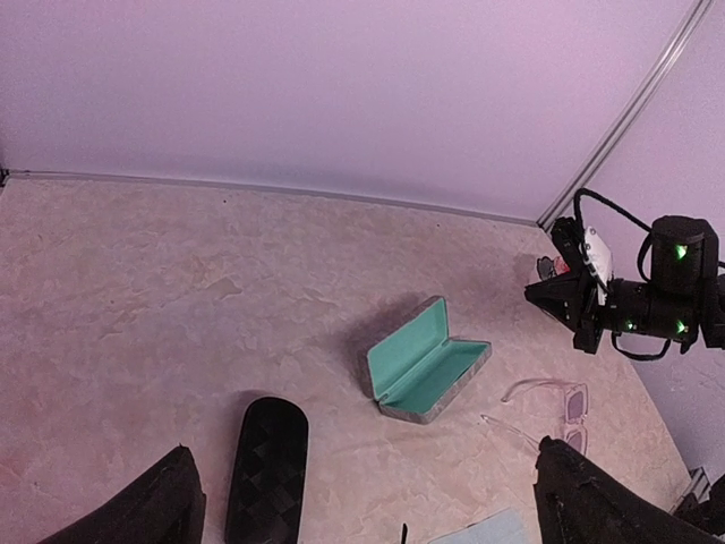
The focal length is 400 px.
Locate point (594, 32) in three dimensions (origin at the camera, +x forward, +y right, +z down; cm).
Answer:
(57.5, 43.6, -45.5)

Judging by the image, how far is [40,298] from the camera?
0.337m

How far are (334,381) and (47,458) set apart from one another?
1.020 ft

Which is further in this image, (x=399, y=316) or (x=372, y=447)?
(x=399, y=316)

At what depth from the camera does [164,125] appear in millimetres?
499

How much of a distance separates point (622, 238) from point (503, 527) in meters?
0.728

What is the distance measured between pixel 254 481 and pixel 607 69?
91.9 cm

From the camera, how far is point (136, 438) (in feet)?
0.990

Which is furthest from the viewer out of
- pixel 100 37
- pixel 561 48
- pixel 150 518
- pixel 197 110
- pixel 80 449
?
pixel 561 48

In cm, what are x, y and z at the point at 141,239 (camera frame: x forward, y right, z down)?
(44.8, -27.9, -4.1)

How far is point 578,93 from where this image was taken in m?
0.685

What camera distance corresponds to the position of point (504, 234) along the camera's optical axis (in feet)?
2.729

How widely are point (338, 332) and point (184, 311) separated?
183mm

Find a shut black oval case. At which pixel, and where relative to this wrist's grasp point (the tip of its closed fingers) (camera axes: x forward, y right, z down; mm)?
(269,469), offset (215, -83, 118)

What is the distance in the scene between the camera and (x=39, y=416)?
0.872 ft

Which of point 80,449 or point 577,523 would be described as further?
point 80,449

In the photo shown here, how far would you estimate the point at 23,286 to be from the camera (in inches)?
13.14

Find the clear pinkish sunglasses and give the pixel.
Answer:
(576, 405)

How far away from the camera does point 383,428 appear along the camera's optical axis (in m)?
0.414
